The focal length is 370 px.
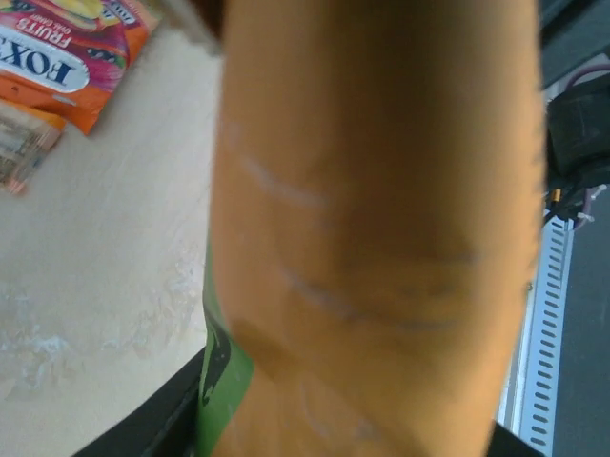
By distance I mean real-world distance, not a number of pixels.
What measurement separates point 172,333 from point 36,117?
21.9cm

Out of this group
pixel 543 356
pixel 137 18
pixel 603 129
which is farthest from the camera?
pixel 543 356

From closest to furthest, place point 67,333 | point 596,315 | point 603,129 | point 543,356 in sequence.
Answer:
point 67,333 → point 603,129 → point 543,356 → point 596,315

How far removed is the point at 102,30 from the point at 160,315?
0.877 ft

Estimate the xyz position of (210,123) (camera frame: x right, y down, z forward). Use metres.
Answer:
(-0.091, -0.103, 0.373)

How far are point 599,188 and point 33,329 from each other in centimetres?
63.5

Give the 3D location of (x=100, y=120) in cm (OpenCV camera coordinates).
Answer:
(-18.9, -10.0, 34.8)

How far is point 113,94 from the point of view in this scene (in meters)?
0.356

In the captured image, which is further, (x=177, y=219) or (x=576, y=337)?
(x=576, y=337)

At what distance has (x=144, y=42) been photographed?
0.367 m

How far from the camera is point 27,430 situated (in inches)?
10.98

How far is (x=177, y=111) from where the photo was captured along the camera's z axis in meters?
0.367

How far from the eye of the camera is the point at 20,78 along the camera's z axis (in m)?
0.320

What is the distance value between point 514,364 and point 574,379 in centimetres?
7.7

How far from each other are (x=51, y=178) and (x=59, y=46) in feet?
0.384

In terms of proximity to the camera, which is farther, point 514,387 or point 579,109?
point 514,387

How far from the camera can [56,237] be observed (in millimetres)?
315

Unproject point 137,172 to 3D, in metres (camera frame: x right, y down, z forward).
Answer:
(-0.152, -0.050, 0.344)

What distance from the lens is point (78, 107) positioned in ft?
1.075

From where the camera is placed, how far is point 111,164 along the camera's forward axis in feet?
1.118

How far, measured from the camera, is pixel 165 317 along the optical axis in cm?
32.0

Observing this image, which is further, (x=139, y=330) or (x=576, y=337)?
(x=576, y=337)

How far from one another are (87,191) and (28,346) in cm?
13.4
